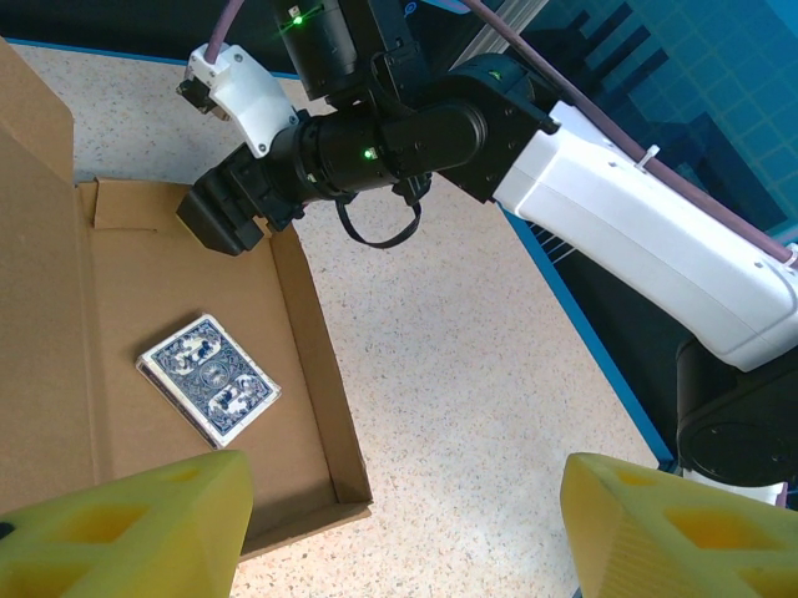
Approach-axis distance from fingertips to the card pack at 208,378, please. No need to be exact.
9 inches
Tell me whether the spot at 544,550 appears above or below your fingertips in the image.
Below
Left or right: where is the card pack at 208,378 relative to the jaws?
Left
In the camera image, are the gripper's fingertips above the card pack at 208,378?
No
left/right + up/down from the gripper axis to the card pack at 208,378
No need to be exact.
Left 6 inches, down 6 inches
